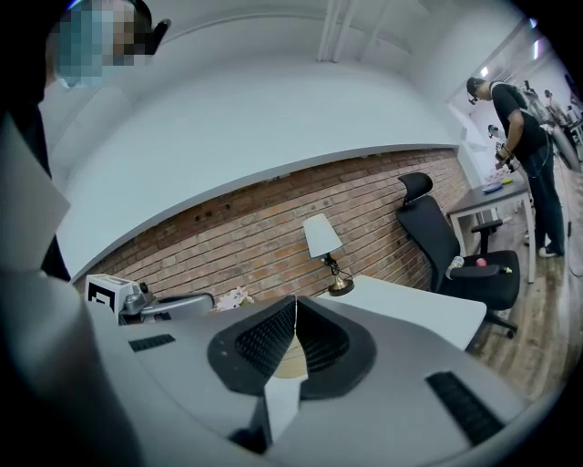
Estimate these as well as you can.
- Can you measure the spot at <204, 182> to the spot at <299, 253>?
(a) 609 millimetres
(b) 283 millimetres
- a
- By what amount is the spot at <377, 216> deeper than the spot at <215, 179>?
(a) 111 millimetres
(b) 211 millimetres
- b
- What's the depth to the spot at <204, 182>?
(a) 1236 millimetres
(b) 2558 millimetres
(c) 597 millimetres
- c
